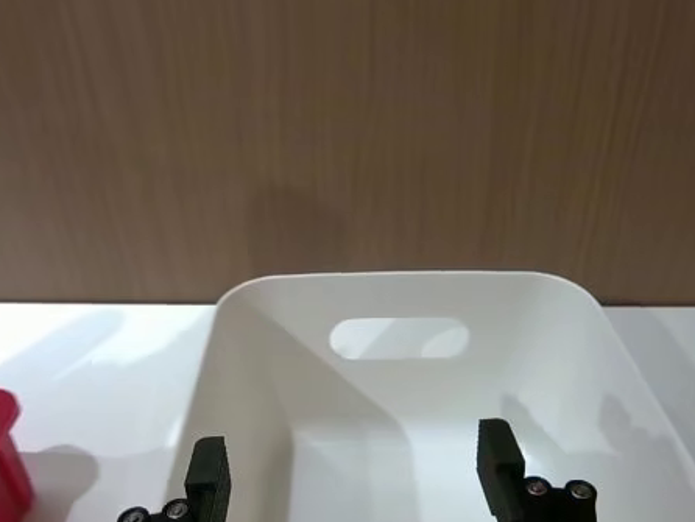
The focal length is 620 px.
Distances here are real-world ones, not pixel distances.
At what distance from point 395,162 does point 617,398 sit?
0.218 m

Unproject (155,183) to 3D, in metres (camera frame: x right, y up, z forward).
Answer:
(-0.142, 0.058, 0.450)

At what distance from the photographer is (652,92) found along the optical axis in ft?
1.315

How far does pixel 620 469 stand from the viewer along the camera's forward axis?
11.42 inches

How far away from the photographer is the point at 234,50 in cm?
39.4

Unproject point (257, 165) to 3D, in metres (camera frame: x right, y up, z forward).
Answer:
(-0.064, 0.068, 0.440)

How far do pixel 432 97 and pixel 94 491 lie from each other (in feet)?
1.063

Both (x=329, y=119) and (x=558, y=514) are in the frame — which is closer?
(x=558, y=514)

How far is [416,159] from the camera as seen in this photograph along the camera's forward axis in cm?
43.3

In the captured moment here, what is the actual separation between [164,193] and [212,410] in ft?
0.722

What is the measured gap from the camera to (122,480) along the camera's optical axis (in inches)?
14.46

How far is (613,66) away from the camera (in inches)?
15.45

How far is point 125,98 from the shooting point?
16.30 inches

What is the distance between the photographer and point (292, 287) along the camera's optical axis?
33.6 cm

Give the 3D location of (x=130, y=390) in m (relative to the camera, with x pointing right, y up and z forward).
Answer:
(-0.154, -0.091, 0.431)

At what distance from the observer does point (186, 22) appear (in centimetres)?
38.5

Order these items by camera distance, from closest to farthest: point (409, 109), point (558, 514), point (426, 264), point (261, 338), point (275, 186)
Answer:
point (558, 514), point (261, 338), point (409, 109), point (275, 186), point (426, 264)

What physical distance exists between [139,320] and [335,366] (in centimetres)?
21.0

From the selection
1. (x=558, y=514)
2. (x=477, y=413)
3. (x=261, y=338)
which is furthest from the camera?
(x=477, y=413)

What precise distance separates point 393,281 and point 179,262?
0.723 ft

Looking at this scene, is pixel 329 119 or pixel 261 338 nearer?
pixel 261 338

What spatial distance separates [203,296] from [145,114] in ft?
0.524

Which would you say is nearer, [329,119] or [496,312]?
[496,312]
